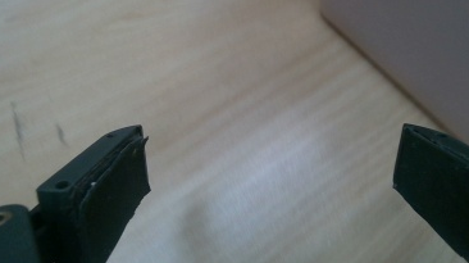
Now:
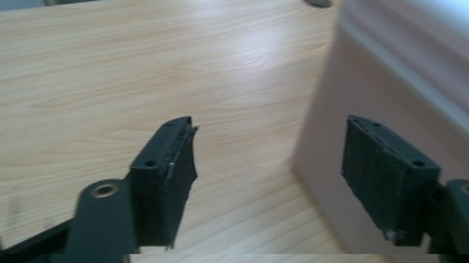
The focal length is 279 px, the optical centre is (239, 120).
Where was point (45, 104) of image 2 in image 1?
[14, 18]
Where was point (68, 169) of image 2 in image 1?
[60, 78]
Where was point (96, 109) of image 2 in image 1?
[75, 11]
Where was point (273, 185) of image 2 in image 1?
[306, 47]
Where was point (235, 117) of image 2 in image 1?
out of view
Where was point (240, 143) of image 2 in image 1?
[255, 10]
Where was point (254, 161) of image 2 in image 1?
[277, 25]
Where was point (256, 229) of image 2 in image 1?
[297, 96]
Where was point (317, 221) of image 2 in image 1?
[369, 75]
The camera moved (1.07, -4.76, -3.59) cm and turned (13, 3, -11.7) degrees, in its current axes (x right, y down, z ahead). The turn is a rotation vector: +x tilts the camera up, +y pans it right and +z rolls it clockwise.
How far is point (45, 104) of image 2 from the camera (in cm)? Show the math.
Same point in image 1: (14, 18)
Lens distortion: small
With the camera's turn undone = (14, 18) rotated by (-13, -3, 11.7) degrees = (25, 40)
Parallax in y = 40 − 104 = -64 px
Pixels from centre = 40 − 120 = -80 px
Depth = (focal length × move down − pixels from centre × move ahead) ÷ parallax = (279 × (-4.76) − (-80) × (-3.59)) ÷ (-64) = (-1328.04 − 287.2) ÷ (-64) = -1615.24 ÷ (-64) = 25.2 cm
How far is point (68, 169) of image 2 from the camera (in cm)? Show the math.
Same point in image 1: (60, 78)
Lens distortion: small
With the camera's turn undone = (60, 78) rotated by (-13, -3, 11.7) degrees = (49, 104)
Parallax in y = 104 − 169 = -65 px
Pixels from centre = 104 − 120 = -16 px
Depth = (focal length × move down − pixels from centre × move ahead) ÷ parallax = (279 × (-4.76) − (-16) × (-3.59)) ÷ (-65) = (-1328.04 − 57.44) ÷ (-65) = -1385.48 ÷ (-65) = 21.3 cm
